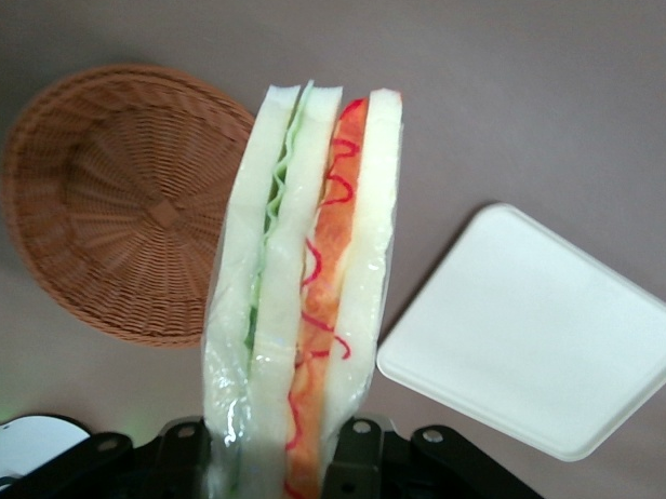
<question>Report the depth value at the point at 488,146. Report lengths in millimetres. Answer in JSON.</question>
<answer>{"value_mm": 454}</answer>
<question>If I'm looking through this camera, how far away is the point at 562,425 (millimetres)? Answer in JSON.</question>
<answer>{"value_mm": 597}</answer>
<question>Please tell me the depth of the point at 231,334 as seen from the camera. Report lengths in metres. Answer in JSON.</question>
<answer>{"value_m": 0.126}</answer>
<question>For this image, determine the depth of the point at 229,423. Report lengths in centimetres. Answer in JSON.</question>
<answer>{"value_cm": 12.0}</answer>
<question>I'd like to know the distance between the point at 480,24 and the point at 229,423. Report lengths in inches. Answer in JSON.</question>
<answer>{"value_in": 17.1}</answer>
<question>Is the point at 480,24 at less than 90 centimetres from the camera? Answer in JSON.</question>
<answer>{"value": true}</answer>
